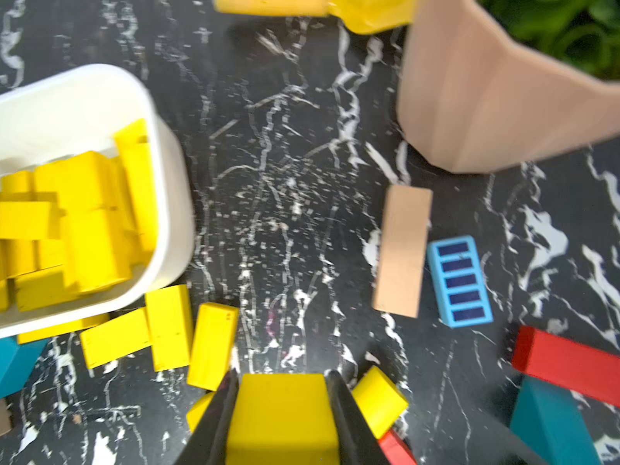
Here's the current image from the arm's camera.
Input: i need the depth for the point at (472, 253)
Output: 19.9 cm.
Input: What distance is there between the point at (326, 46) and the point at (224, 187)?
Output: 14.9 cm.
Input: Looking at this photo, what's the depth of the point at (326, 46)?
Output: 23.8 cm.
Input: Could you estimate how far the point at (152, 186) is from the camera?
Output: 18.9 cm.
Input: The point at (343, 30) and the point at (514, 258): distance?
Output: 22.6 cm.
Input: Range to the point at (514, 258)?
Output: 21.1 cm.
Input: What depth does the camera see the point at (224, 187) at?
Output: 22.7 cm.
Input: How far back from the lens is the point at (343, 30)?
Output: 23.9 cm.
